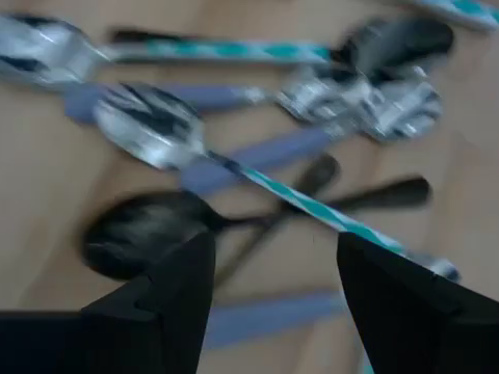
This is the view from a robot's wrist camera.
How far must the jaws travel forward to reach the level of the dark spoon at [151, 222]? 4.0 centimetres
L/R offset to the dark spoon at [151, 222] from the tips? left 5.4 centimetres
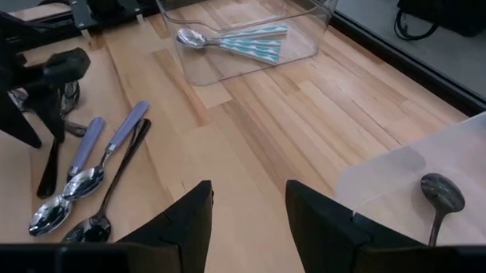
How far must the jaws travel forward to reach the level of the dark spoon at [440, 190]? 13.4 centimetres
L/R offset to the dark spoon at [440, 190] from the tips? right 20.8 centimetres
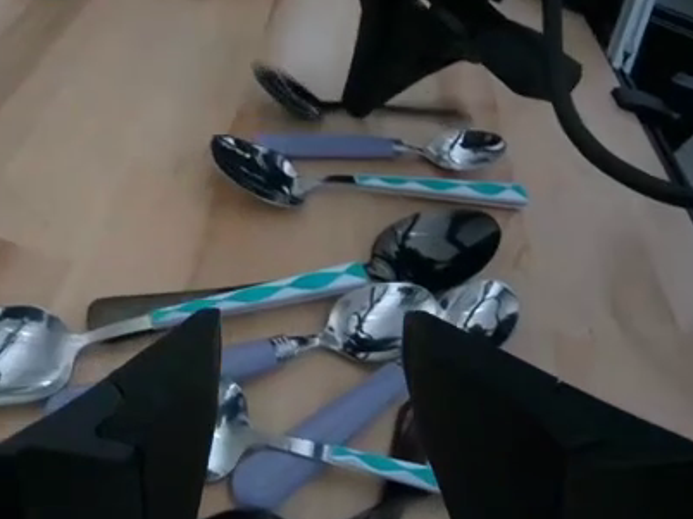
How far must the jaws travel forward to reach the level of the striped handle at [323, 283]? 12.0 centimetres
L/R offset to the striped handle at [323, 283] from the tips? right 1.3 centimetres
